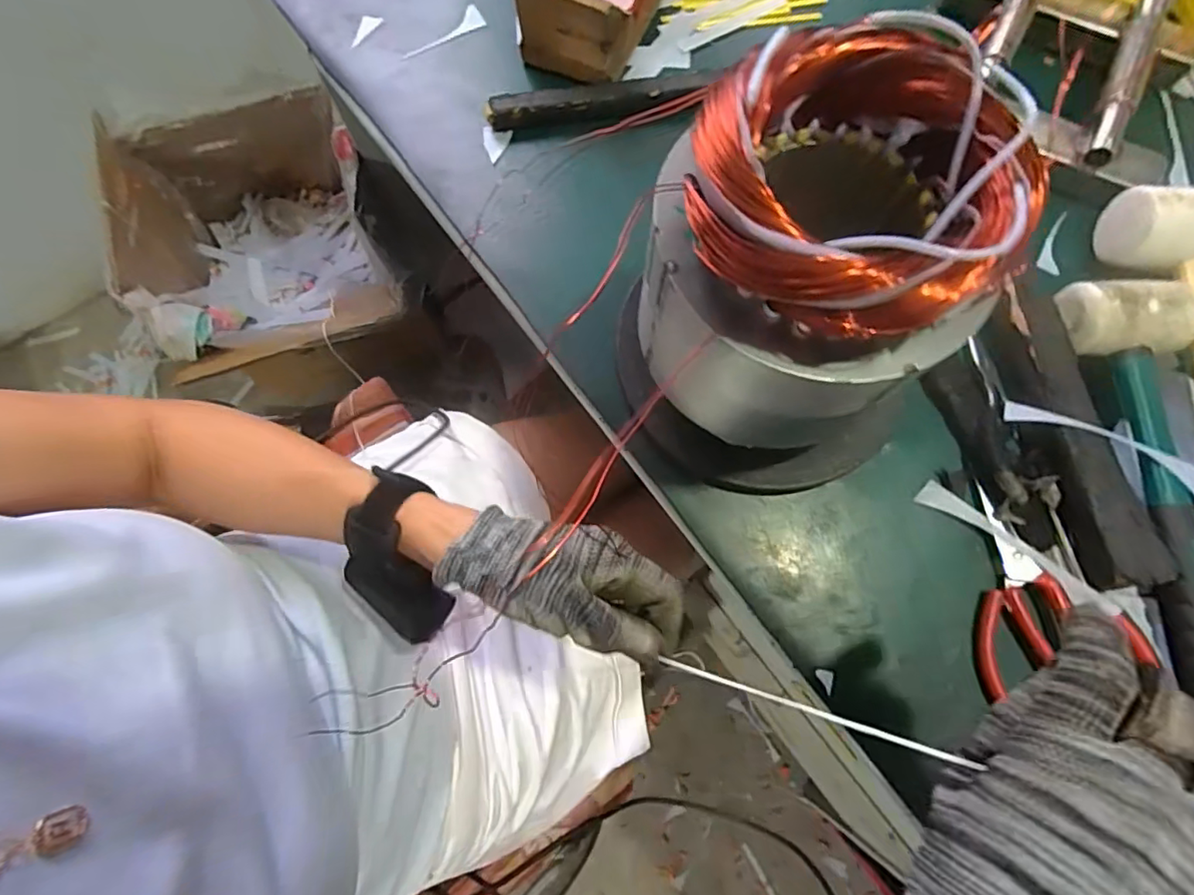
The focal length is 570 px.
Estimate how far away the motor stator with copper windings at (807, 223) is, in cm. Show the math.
Endpoints: (966, 30), (678, 468)
Physical span ≈ 27.6 cm
Span in pixels = √((966 - 678)² + (468 - 30)²) = 524 px
Distance = focal length · physical span / span in pixels = 570 · 27.6 / 524 = 30.0 cm
